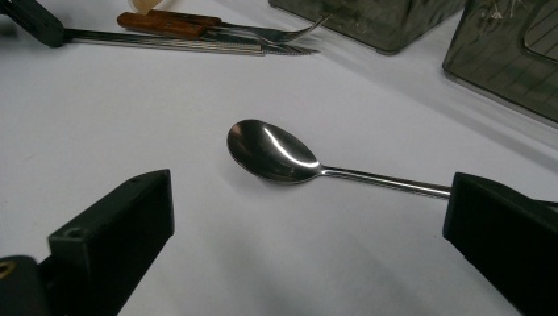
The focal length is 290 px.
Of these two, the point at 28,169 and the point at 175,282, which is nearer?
the point at 175,282

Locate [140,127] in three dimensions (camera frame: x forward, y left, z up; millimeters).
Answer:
(192, 93, 21)

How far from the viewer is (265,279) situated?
120 millimetres

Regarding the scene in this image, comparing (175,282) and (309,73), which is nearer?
(175,282)

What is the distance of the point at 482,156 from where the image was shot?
0.14 m

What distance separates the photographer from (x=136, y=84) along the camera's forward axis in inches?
8.83

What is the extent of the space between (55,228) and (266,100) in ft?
0.46

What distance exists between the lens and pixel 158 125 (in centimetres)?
19.1

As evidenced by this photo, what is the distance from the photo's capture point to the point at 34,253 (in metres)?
0.14

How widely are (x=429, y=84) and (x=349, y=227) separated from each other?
0.373ft

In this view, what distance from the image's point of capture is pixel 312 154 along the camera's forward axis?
154mm

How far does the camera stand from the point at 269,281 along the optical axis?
12.0 centimetres

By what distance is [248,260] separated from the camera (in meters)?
0.13

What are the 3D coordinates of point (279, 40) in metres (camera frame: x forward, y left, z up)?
(0.235, -0.001, 0.097)

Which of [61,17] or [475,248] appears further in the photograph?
[61,17]

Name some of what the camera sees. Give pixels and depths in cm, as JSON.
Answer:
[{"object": "polished metal spoon", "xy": [277, 153], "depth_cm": 14.8}]

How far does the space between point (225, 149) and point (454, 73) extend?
0.16 m

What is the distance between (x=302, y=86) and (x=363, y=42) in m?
0.07
